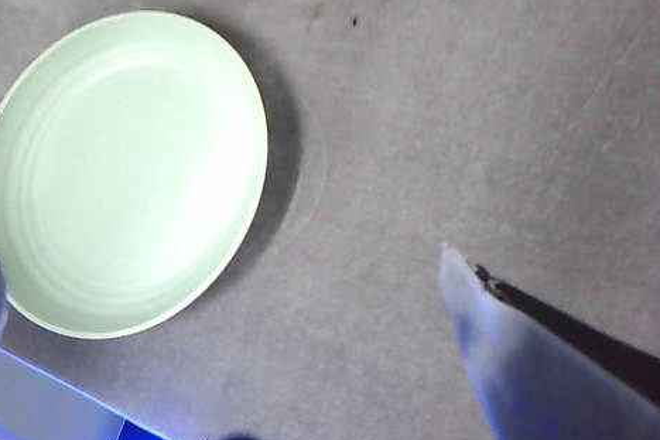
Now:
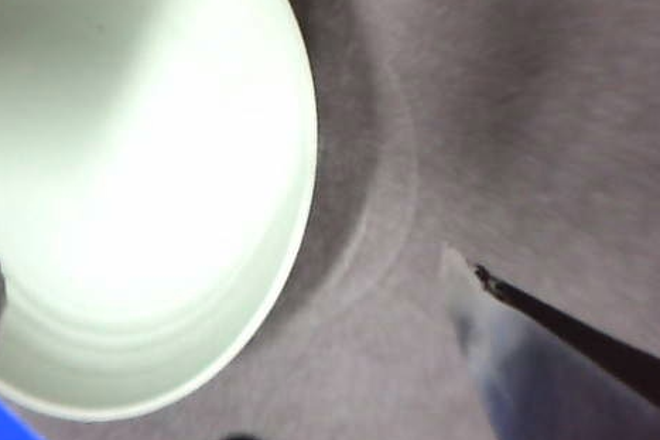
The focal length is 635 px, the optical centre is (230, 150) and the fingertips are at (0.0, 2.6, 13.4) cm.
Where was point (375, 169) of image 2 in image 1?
[301, 155]
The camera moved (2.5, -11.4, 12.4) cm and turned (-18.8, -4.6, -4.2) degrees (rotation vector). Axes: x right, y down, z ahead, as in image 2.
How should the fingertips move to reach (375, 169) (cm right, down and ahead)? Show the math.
Same point in image 1: (301, 155)
Lens distortion: small
Corrected for the turn = (301, 155) rotated by (18.8, 4.6, 4.2) degrees = (366, -54)
Disparity in y = -54 - 169 = -223 px
Pixels from centre = -54 - 150 = -204 px
Depth = (focal length * move down - pixels from centre * move ahead) / disparity = (635 * (-11.4) - (-204) * 12.4) / (-223) = (-7239 - (-2529.6)) / (-223) = -4709.4 / (-223) = 21.1 cm
Right of the camera = (x - centre x) * depth / focal length = (375 - 230) * 21.1 / 635 = 4.8 cm
Down from the camera = (y - centre y) * depth / focal length = (169 - 150) * 21.1 / 635 = 0.6 cm
From the fingertips = (right, down, depth) - fingertips = (4.8, 0.6, 21.1) - (0.0, 2.6, 13.4) = (4.8, -2.0, 7.7) cm
Between the fingers? no
